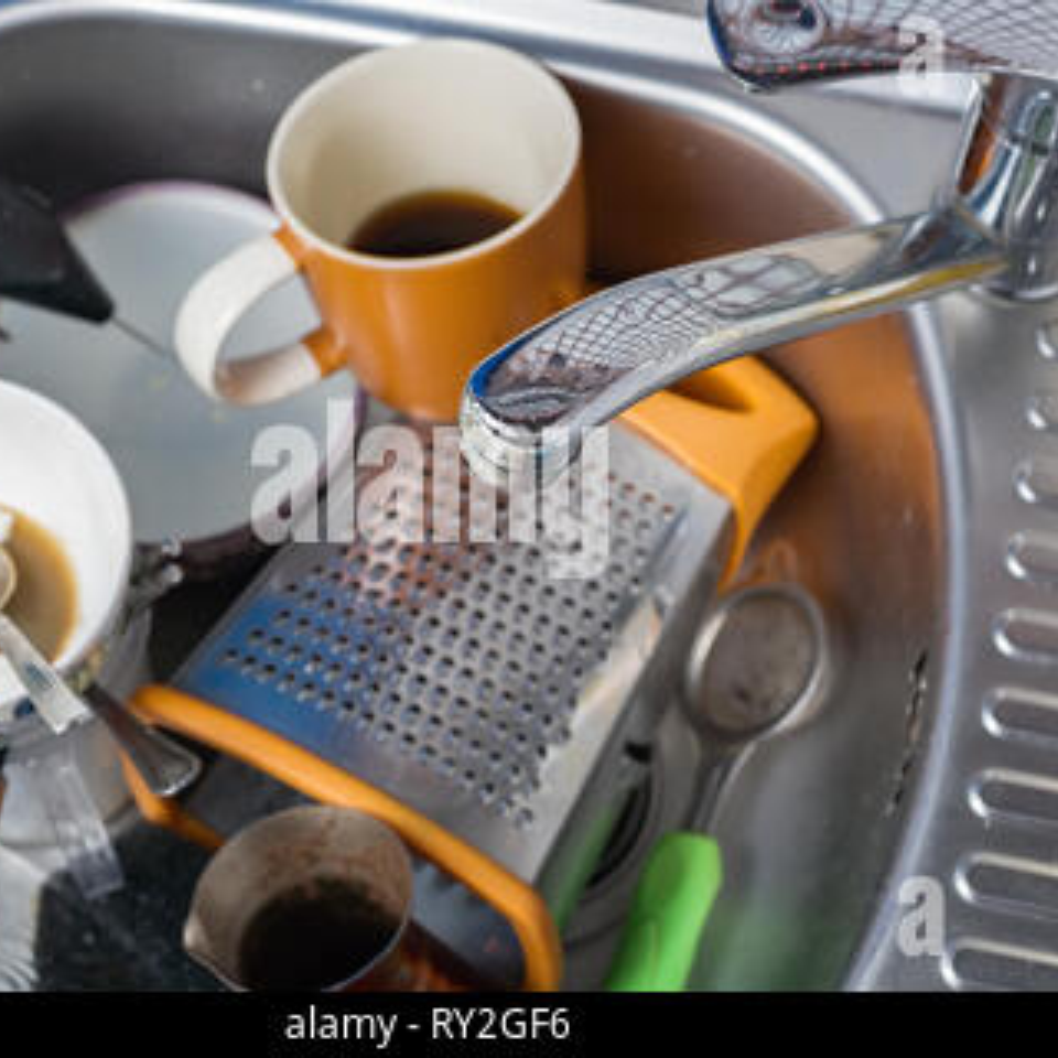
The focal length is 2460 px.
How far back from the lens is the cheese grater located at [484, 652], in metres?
Looks like 0.668 metres.

